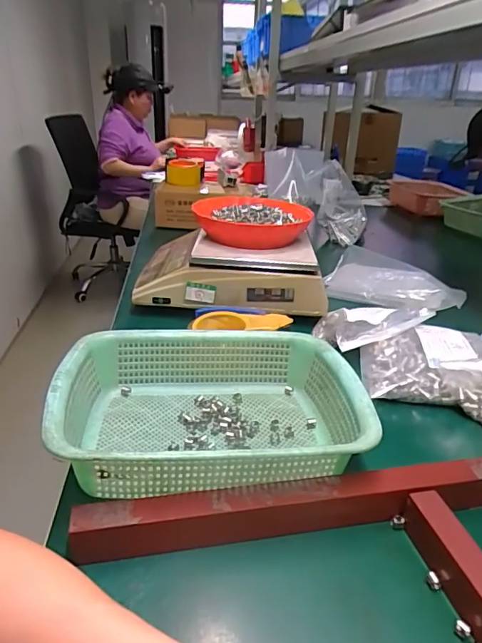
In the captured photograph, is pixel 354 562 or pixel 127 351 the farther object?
pixel 127 351

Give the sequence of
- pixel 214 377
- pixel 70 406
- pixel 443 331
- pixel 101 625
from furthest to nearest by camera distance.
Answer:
pixel 443 331
pixel 214 377
pixel 70 406
pixel 101 625

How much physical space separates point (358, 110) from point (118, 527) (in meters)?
2.284

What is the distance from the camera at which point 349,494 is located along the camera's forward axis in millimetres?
396

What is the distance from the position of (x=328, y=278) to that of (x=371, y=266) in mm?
129

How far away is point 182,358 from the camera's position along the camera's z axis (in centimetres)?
55.7

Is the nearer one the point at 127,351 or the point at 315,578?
the point at 315,578

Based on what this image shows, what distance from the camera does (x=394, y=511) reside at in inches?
16.19

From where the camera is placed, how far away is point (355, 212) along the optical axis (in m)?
1.290

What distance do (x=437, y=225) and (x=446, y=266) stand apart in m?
0.180

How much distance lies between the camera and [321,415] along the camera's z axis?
20.63 inches

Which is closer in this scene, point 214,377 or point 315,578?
point 315,578

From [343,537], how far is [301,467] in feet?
0.237

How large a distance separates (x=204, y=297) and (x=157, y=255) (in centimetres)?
20.2

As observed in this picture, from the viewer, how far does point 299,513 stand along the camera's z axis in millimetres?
390

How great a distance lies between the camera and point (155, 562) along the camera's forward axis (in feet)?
1.193

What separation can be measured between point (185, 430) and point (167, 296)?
301 mm

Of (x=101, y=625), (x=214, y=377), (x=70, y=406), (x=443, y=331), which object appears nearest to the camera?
(x=101, y=625)

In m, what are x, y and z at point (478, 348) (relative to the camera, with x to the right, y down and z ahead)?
(0.340, 0.038, 0.654)

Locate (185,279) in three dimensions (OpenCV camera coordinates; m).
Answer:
(-0.089, -0.068, 0.736)

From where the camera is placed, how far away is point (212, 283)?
0.739 metres

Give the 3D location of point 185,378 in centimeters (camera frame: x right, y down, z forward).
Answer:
(-7.0, 7.2, 57.1)

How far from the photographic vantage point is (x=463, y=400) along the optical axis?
0.562 meters
